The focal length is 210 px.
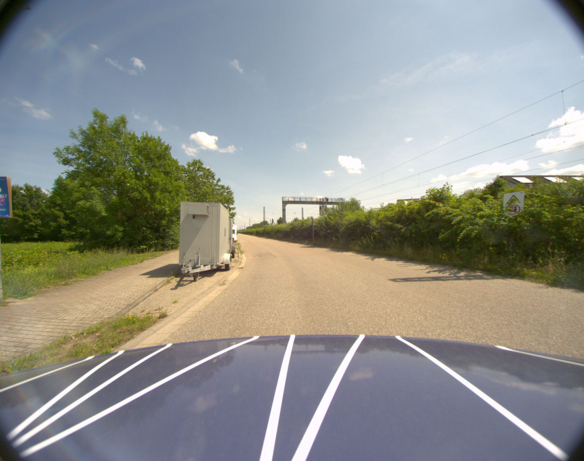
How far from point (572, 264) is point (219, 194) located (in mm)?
27724

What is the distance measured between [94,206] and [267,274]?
11.2 metres

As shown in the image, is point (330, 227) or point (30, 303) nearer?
point (30, 303)

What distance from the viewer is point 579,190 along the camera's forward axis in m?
18.9

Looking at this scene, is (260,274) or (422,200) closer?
(260,274)

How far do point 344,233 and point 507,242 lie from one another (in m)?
9.95

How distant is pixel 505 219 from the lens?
21.0 feet

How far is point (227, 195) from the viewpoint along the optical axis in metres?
28.4

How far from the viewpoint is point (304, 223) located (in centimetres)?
2650

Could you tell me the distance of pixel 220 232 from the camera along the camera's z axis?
774cm

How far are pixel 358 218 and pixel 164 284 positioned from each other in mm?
12454

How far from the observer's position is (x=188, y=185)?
2283cm

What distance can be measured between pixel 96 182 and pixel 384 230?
1834 cm

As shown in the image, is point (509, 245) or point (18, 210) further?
point (18, 210)

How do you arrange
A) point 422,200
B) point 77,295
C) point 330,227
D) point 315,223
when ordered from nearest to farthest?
point 77,295
point 422,200
point 330,227
point 315,223

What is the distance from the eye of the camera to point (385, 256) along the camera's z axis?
10.8 metres

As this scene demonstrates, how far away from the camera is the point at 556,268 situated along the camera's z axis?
5.42 meters

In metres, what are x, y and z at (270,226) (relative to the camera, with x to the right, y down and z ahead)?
(-5.22, -1.51, 46.87)

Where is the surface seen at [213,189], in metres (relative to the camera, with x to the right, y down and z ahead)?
(-9.24, -5.06, 23.81)

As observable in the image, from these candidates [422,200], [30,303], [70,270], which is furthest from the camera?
[422,200]

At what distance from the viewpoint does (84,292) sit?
571 centimetres

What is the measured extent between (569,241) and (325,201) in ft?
146

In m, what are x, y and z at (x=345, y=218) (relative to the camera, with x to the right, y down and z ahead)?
(4.04, -1.08, 15.74)
